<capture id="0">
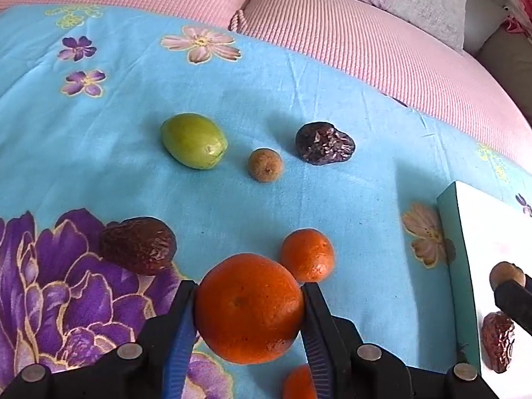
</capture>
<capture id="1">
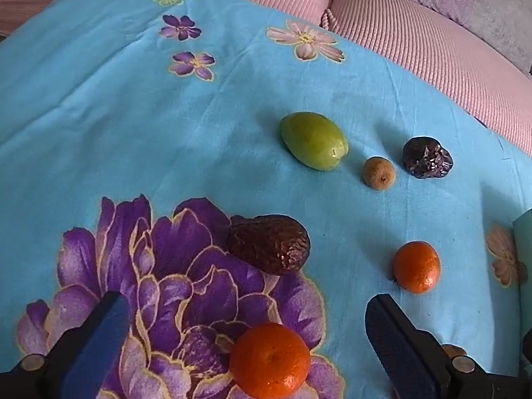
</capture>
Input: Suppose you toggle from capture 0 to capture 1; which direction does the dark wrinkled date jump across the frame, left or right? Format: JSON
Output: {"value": "right"}
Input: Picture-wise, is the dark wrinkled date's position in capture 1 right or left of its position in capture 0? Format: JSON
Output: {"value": "right"}
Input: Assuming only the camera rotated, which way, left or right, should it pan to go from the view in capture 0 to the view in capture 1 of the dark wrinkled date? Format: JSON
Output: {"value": "left"}
